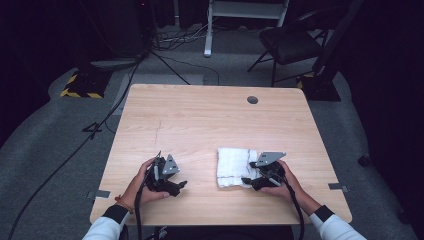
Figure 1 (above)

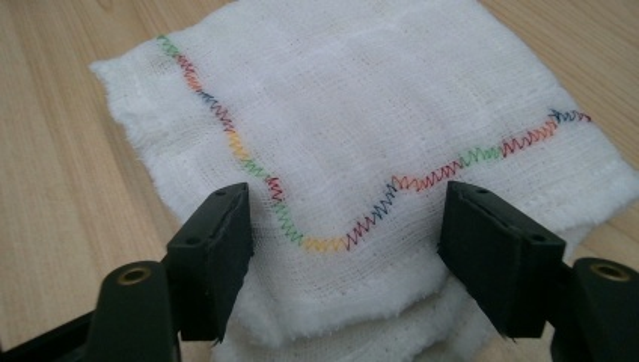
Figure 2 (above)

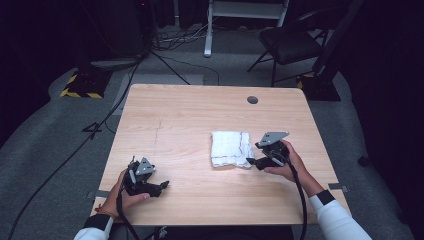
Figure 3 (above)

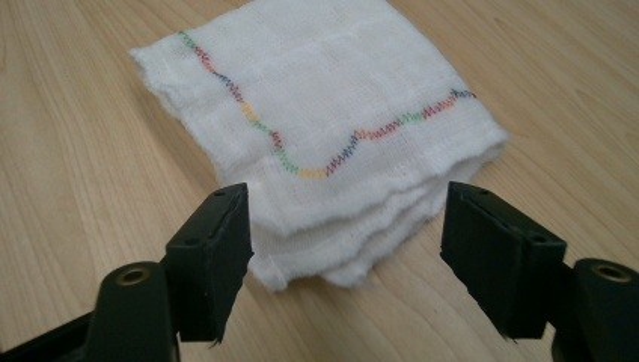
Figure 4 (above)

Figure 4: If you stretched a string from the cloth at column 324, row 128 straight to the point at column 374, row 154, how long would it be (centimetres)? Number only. 2.7
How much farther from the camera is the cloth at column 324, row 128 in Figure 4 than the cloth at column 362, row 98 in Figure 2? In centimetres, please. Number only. 4.6
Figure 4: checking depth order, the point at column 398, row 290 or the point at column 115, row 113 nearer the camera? point at column 398, row 290
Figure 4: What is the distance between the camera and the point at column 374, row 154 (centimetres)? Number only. 15.7
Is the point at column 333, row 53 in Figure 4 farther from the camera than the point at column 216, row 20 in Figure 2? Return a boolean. True
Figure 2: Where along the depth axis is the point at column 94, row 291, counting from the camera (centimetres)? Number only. 10.6
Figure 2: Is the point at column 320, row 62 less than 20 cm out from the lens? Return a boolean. True
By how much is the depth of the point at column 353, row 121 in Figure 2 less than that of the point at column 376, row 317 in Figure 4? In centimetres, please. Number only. 3.5
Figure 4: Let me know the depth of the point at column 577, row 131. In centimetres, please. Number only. 20.1
